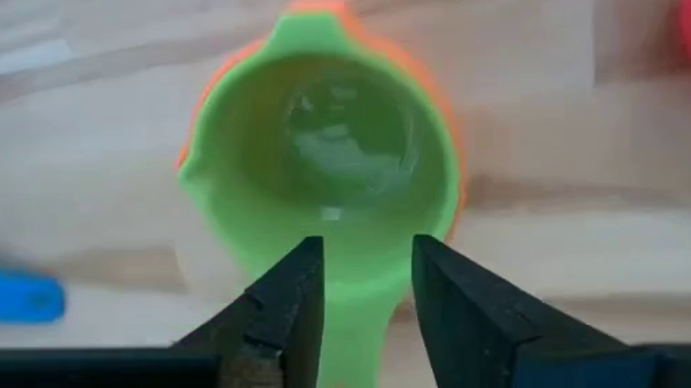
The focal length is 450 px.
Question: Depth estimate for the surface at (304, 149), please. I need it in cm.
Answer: About 17.4cm

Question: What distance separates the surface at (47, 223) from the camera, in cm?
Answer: About 23.2cm

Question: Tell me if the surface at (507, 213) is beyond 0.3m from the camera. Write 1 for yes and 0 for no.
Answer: 0

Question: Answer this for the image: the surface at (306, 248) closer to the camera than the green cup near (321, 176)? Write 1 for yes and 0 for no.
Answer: 1

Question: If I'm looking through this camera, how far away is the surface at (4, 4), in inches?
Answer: About 7.4in

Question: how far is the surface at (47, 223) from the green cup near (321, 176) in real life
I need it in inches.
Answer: About 6.3in

